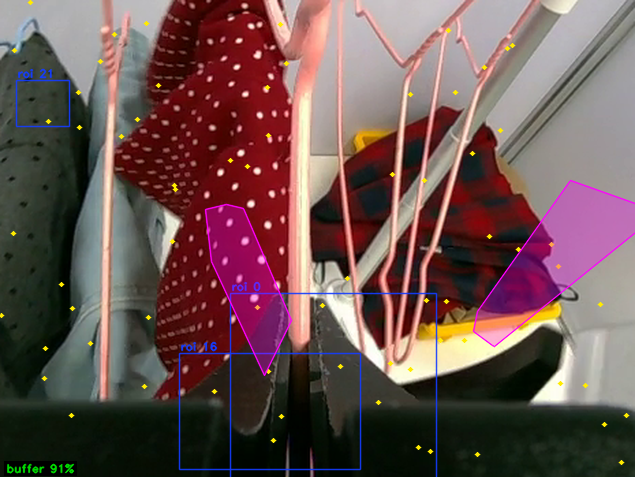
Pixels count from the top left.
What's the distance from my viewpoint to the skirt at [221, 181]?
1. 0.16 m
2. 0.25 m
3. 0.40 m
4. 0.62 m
2

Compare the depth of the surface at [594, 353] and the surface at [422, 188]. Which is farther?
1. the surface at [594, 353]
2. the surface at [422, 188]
2

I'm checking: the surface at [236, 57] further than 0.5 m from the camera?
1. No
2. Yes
1

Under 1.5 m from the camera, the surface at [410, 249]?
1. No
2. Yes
2

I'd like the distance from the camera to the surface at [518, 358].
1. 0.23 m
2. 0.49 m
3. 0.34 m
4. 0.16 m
1

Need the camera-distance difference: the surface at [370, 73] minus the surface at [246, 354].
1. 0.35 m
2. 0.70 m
2

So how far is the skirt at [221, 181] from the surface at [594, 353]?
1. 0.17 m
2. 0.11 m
1

